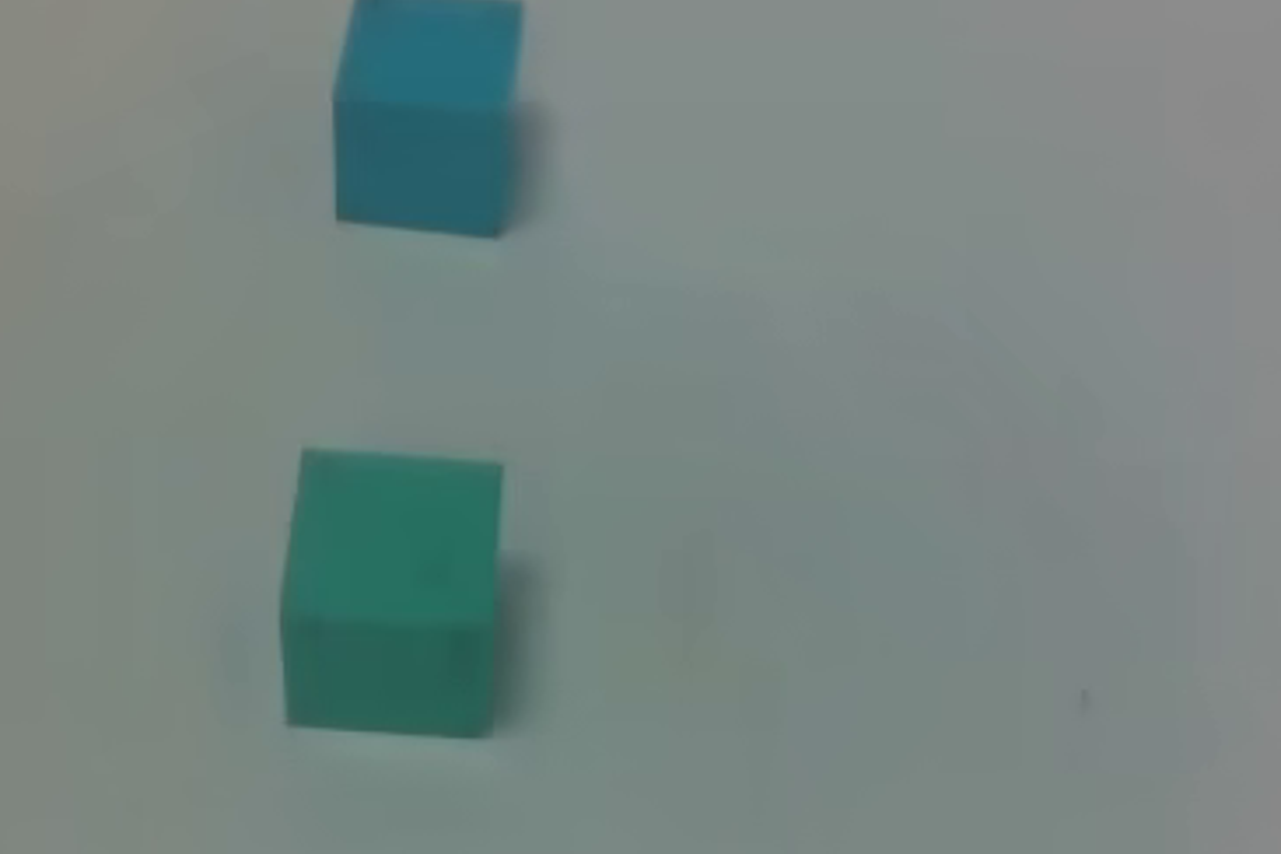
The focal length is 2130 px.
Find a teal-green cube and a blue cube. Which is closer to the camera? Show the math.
Teal-green cube: at (397, 533), depth: about 40.5 cm
Blue cube: at (428, 71), depth: about 48.7 cm
Comparison: 40.5 < 48.7
Closer to the camera: teal-green cube
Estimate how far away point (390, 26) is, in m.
0.495
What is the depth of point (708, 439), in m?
0.476
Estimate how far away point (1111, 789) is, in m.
0.426
